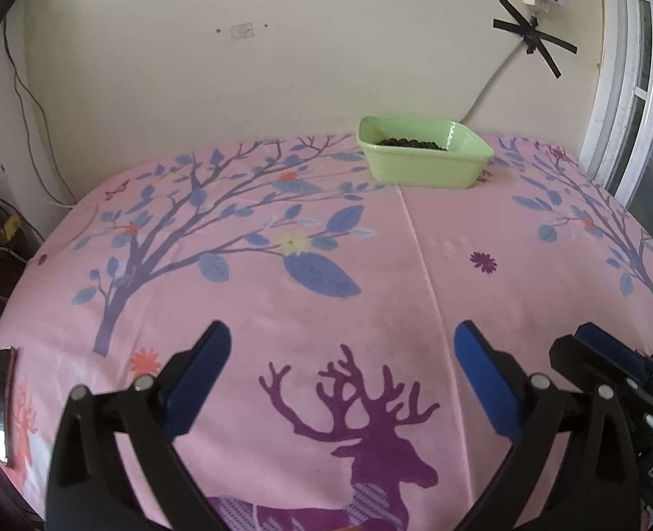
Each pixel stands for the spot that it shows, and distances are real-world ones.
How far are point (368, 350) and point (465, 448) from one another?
9.2 centimetres

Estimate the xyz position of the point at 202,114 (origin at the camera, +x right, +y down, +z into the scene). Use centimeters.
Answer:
(-22.1, -25.7, 38.9)

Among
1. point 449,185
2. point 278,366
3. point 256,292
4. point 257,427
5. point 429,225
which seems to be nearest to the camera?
point 257,427

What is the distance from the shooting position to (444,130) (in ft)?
1.24

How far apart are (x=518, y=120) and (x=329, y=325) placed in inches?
21.00

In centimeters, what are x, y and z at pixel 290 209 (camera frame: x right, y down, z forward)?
(-3.8, -5.9, 28.9)

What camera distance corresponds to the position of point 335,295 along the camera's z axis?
207mm

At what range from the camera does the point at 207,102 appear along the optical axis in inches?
14.71

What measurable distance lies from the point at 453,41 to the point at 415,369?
472 millimetres

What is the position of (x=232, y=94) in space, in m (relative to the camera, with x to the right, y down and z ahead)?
(-0.160, -0.278, 0.369)

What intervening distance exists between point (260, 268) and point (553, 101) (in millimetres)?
629

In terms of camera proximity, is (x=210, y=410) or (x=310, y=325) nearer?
(x=210, y=410)

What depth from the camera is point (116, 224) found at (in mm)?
307

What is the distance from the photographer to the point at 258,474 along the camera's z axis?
120 millimetres

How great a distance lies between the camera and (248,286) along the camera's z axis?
0.716ft

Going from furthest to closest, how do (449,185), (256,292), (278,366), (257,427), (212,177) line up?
(212,177)
(449,185)
(256,292)
(278,366)
(257,427)

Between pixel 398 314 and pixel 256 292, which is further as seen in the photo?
pixel 256 292

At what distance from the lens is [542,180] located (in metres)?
0.33

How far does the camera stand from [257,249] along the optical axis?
249 mm

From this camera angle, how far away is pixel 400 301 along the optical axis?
198 millimetres

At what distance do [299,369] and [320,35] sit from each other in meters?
0.43

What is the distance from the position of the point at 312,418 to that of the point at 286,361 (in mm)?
43

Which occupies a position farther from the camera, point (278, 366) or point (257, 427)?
point (278, 366)
